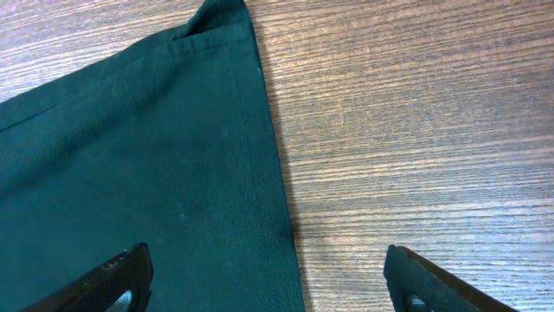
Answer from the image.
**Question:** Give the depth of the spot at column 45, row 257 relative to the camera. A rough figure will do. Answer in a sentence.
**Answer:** The estimated depth of the spot at column 45, row 257 from the camera is 180 mm.

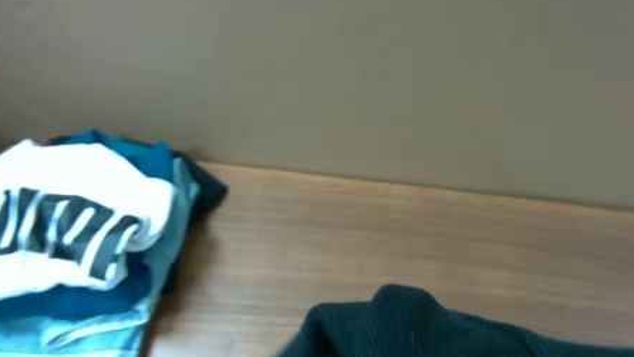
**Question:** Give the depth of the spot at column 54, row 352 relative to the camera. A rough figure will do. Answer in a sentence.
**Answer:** The estimated depth of the spot at column 54, row 352 from the camera is 545 mm.

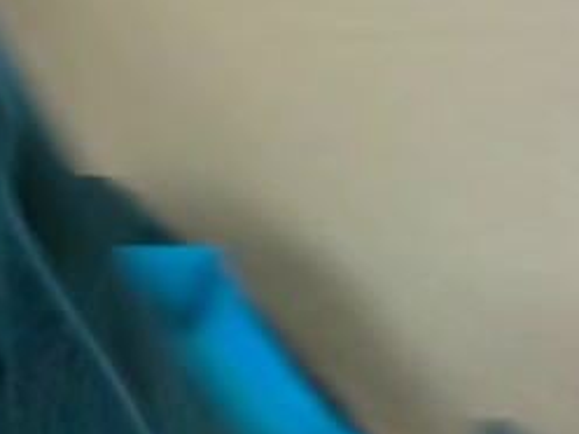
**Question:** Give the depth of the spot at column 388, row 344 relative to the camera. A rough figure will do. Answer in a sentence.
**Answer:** The estimated depth of the spot at column 388, row 344 from the camera is 324 mm.

